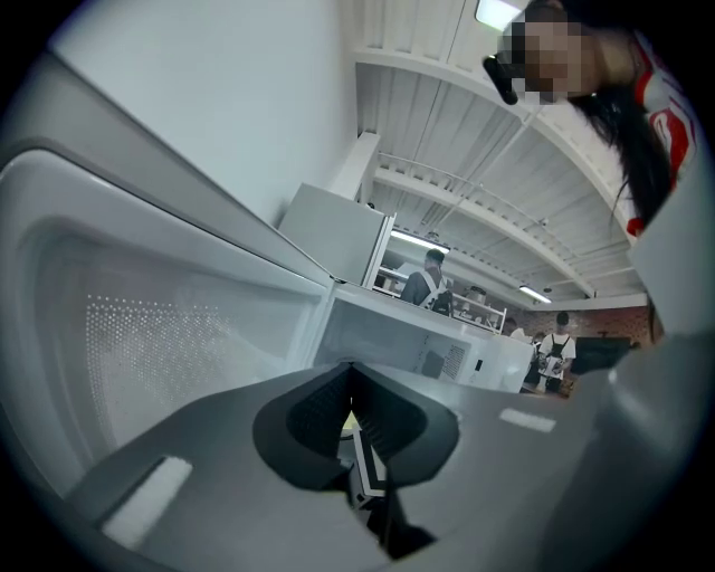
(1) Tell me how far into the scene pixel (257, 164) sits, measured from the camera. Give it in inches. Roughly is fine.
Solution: Around 23 inches
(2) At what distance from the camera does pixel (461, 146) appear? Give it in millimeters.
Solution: Around 1363 millimeters
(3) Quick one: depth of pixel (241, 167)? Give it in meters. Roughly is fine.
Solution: Around 0.51 meters
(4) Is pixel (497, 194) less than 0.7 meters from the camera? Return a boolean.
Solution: False
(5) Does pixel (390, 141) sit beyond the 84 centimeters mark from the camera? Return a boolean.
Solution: True
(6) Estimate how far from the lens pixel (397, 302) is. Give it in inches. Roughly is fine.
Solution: Around 11 inches
